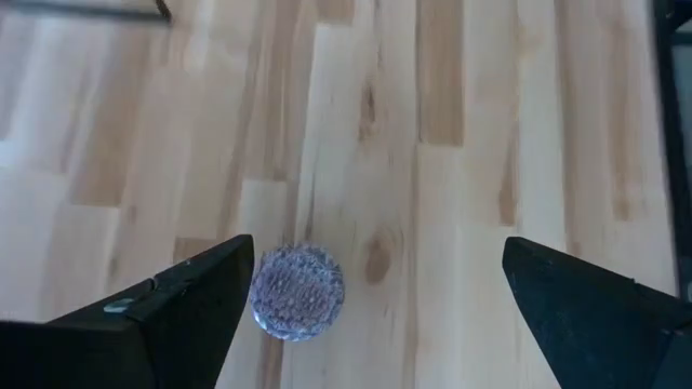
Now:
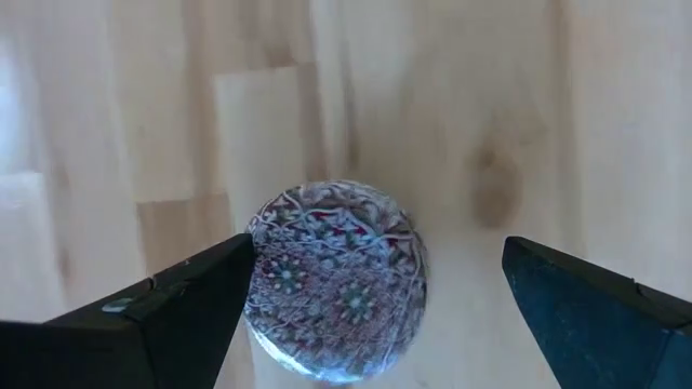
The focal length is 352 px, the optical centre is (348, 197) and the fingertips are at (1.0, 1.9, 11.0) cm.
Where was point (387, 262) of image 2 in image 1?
[330, 282]
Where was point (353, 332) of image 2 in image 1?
[308, 313]
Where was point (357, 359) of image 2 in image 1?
[309, 326]
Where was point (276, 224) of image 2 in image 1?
[280, 258]
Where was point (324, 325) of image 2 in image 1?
[295, 310]
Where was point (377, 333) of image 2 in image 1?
[320, 314]
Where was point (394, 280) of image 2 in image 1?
[331, 290]
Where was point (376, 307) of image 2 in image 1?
[321, 302]
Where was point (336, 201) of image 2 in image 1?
[311, 252]
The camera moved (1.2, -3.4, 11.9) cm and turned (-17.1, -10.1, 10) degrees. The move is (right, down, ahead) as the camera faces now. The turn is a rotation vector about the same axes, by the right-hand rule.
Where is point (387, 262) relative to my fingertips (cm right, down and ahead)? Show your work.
In image 1: (330, 282)
Lens distortion: small
Corrected for the turn = (330, 282) rotated by (17.1, 10.1, -10) degrees = (398, 172)
Parallax in y = 172 − 262 = -90 px
Pixels from centre = 172 − 197 = -25 px
Depth = (focal length × move down − pixels from centre × move ahead) ÷ parallax = (352 × (-3.4) − (-25) × 11.9) ÷ (-90) = (-1196.8 − (-297.5)) ÷ (-90) = -899.3 ÷ (-90) = 10.0 cm
Right of the camera = (x − centre x) × depth ÷ focal length = (387 − 348) × 10.0 ÷ 352 = 1.1 cm
Down from the camera = (y − centre y) × depth ÷ focal length = (262 − 197) × 10.0 ÷ 352 = 1.8 cm
Offset = (right, down, depth) − fingertips = (1.1, 1.8, 10.0) − (1.0, 1.9, 11.0) = (0.1, -0.1, -1.0) cm
Between the fingers? yes
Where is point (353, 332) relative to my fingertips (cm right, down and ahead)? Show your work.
In image 1: (308, 313)
Lens distortion: small
Corrected for the turn = (308, 313) rotated by (17.1, 10.1, -10) degrees = (382, 204)
Parallax in y = 204 − 332 = -128 px
Pixels from centre = 204 − 197 = 7 px
Depth = (focal length × move down − pixels from centre × move ahead) ÷ parallax = (352 × (-3.4) − 7 × 11.9) ÷ (-128) = (-1196.8 − 83.3) ÷ (-128) = -1280.1 ÷ (-128) = 10.0 cm
Right of the camera = (x − centre x) × depth ÷ focal length = (353 − 348) × 10.0 ÷ 352 = 0.1 cm
Down from the camera = (y − centre y) × depth ÷ focal length = (332 − 197) × 10.0 ÷ 352 = 3.8 cm
Offset = (right, down, depth) − fingertips = (0.1, 3.8, 10.0) − (1.0, 1.9, 11.0) = (-0.9, 1.9, -1.0) cm
Between the fingers? maybe
